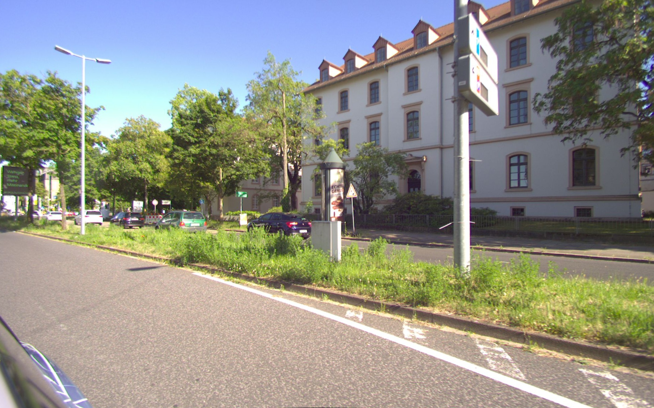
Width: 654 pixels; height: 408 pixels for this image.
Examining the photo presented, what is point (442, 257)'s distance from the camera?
447 inches

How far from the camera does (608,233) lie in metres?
15.2

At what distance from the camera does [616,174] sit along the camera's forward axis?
62.4ft

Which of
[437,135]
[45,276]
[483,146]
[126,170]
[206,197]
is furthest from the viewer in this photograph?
[126,170]

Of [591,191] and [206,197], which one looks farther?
[206,197]

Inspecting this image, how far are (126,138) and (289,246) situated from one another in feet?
175

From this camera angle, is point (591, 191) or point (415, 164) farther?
point (415, 164)

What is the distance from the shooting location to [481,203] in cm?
2381

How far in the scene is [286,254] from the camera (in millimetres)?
8347

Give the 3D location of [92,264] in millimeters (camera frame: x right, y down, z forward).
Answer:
(-6337, 1645, 9397)

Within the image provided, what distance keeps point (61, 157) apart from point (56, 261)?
42.1 ft

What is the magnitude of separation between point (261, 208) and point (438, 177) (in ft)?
99.1

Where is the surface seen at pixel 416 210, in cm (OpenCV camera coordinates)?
(614, 48, 2204)

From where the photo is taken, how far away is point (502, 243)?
1565 cm

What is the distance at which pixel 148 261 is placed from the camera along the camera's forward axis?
31.1ft

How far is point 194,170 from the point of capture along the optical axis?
102 feet

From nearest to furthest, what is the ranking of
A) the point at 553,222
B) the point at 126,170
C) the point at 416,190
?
the point at 553,222
the point at 416,190
the point at 126,170

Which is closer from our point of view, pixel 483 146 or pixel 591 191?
pixel 591 191

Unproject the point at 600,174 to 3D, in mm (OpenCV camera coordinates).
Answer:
(19681, -1959, 23999)

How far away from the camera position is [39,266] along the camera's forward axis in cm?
923

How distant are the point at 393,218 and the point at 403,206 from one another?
1884 millimetres

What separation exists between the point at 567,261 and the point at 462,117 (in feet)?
28.5

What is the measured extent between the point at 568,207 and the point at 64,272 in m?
24.4
